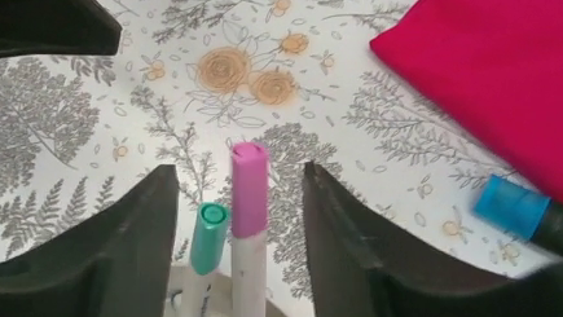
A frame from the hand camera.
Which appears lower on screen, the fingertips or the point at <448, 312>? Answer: the point at <448, 312>
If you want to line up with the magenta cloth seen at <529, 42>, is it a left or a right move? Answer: right
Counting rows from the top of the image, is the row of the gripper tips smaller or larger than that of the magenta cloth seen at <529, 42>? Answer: larger
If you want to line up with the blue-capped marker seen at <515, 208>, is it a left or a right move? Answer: right
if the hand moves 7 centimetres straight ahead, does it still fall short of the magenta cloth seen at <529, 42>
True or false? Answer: true
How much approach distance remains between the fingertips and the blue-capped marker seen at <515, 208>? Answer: ~5.8 centimetres
